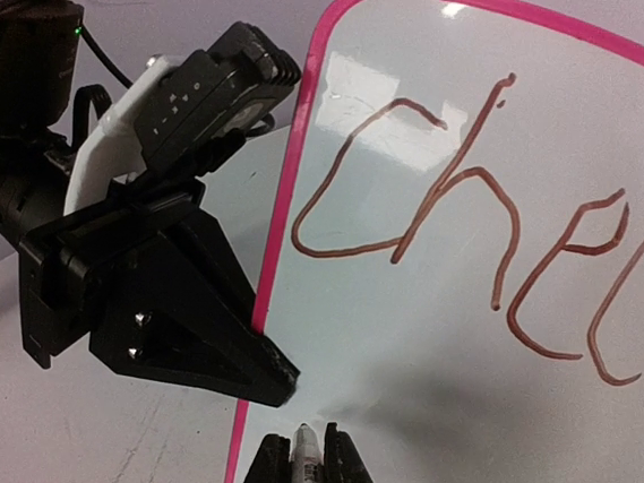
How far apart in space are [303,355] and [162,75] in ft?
0.358

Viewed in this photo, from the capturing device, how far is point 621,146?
84 millimetres

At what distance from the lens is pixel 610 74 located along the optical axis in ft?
0.263

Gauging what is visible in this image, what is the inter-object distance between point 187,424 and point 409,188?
277mm

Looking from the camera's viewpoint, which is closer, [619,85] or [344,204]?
[619,85]

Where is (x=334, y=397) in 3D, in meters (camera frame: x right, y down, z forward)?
(0.005, 0.060, 0.142)

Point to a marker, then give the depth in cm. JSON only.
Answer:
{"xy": [305, 464], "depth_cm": 7.8}

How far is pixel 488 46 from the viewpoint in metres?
0.093

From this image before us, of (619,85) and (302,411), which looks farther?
(302,411)

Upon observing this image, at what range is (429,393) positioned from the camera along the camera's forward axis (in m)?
0.125

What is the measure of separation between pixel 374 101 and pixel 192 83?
5.3cm

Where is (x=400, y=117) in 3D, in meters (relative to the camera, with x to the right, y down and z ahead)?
(0.023, -0.036, 0.109)

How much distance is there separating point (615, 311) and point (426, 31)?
0.099 meters

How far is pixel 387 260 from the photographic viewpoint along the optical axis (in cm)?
12.1

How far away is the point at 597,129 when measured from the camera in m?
0.086

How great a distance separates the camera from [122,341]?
13.9cm

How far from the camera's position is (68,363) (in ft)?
1.039

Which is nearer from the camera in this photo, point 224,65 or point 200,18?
point 224,65
